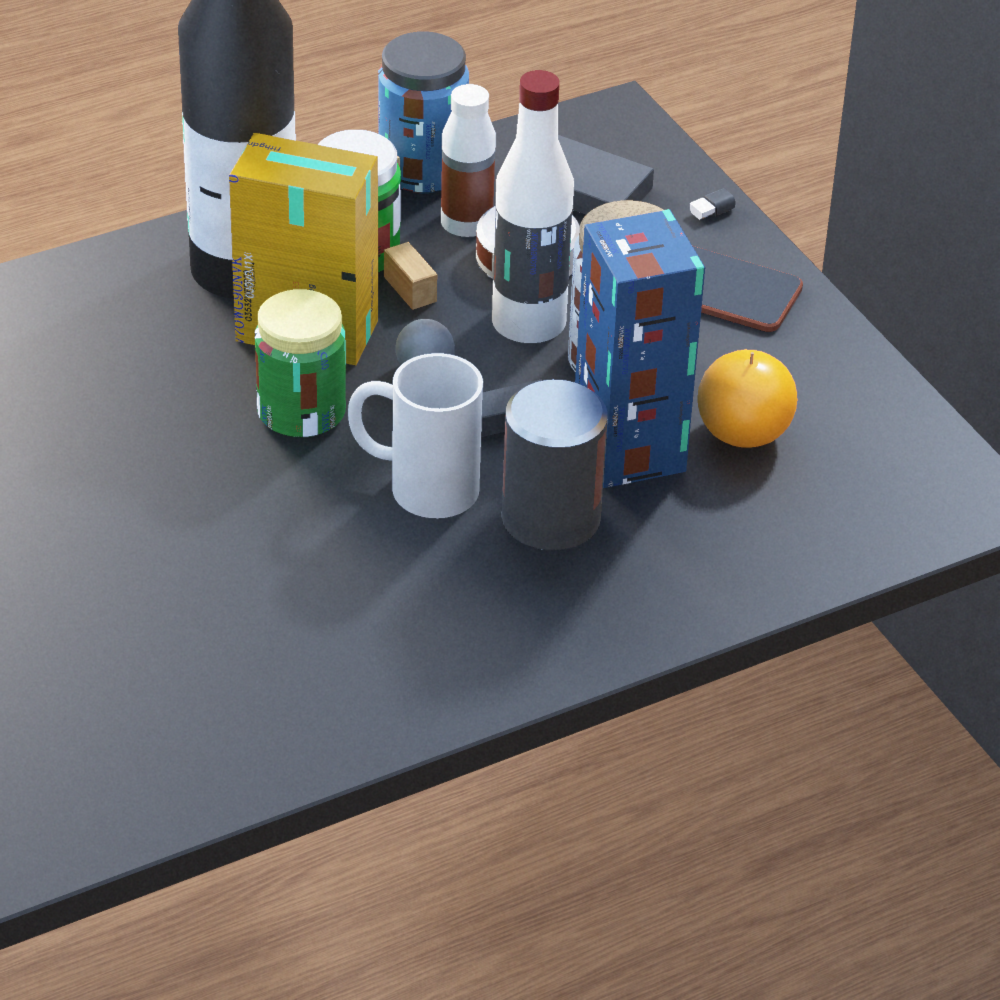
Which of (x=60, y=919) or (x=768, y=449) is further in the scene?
(x=768, y=449)

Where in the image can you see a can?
[553,464]

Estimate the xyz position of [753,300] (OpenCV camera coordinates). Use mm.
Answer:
(206, -162, 2439)

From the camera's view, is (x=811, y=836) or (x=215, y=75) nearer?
(x=215, y=75)

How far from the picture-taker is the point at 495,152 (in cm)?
259.4

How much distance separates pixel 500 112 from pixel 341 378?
153.2 centimetres

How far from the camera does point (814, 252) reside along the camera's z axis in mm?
3575

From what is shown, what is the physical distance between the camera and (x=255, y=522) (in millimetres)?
2240

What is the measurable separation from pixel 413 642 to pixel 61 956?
76.8 cm

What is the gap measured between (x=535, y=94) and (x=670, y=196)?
32.0cm

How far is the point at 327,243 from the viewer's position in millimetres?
2302

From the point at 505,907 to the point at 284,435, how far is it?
0.687m

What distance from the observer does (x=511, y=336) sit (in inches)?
94.66

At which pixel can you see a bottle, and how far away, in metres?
(467, 161), 2.453 metres

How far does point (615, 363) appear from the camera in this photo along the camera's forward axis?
2.196m

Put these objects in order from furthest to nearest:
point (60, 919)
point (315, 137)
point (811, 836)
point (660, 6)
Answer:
1. point (660, 6)
2. point (315, 137)
3. point (811, 836)
4. point (60, 919)

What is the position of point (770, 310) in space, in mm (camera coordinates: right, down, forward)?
(219, -153, 2430)

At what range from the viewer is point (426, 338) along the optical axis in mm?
2336

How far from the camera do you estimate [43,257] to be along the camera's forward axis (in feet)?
8.097
